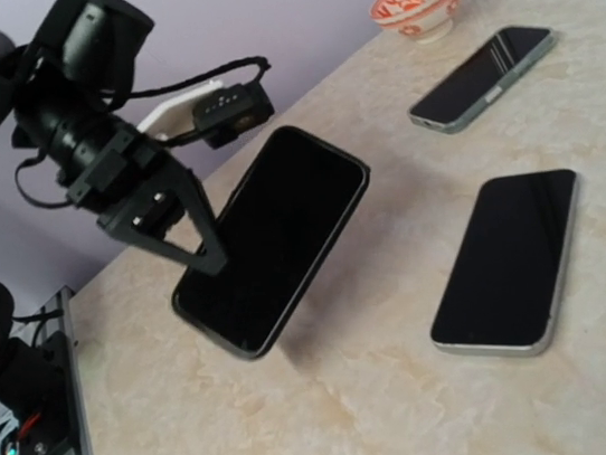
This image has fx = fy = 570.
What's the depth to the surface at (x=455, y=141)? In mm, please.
473 mm
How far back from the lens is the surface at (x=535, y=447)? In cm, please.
25.3 cm
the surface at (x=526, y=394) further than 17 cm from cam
yes
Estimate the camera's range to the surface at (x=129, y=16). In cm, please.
36.2 cm
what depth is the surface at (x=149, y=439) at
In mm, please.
411 mm
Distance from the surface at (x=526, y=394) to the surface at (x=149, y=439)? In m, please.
0.279 m
